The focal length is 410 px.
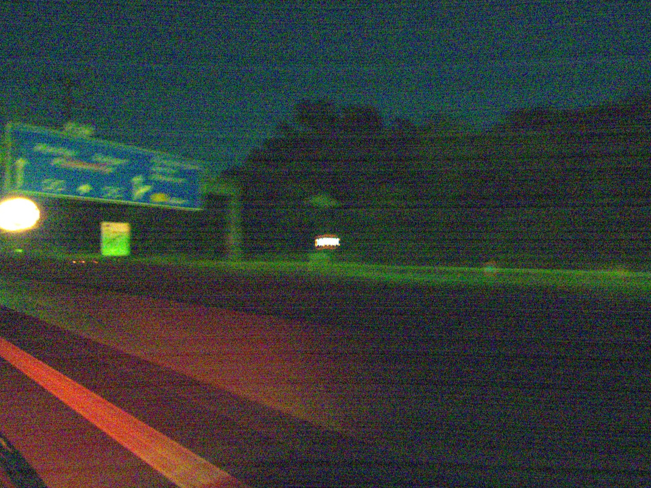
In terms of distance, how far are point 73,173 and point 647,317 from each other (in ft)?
108

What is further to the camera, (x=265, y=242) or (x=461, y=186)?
(x=265, y=242)

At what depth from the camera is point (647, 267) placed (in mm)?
19170

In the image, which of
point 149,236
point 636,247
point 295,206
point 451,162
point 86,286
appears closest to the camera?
point 86,286

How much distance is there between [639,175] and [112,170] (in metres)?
35.9

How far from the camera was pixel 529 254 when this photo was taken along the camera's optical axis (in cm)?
2347

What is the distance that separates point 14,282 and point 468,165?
2752cm

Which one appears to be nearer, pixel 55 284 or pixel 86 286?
pixel 86 286

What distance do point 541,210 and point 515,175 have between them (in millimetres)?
3306

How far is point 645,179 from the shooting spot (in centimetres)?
2284

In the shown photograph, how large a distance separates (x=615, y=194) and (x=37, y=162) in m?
34.7

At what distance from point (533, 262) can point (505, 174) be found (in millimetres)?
11188

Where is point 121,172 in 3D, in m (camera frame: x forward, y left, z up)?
(31.20, 15.73, 5.36)

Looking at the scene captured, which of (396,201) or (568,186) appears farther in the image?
(568,186)

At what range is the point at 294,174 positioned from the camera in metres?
44.3

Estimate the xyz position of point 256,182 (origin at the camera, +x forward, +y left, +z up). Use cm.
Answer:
(4993, 849, 735)

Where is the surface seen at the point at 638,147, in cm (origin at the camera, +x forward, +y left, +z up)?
(2987, -2291, 687)

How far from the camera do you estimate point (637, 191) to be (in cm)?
2312

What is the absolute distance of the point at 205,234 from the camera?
4562 centimetres

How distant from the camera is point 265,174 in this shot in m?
52.2

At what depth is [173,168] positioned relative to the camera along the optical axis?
34176mm

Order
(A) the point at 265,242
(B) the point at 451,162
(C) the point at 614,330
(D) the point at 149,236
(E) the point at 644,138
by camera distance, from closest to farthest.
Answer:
(C) the point at 614,330
(E) the point at 644,138
(B) the point at 451,162
(A) the point at 265,242
(D) the point at 149,236

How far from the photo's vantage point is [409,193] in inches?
1097
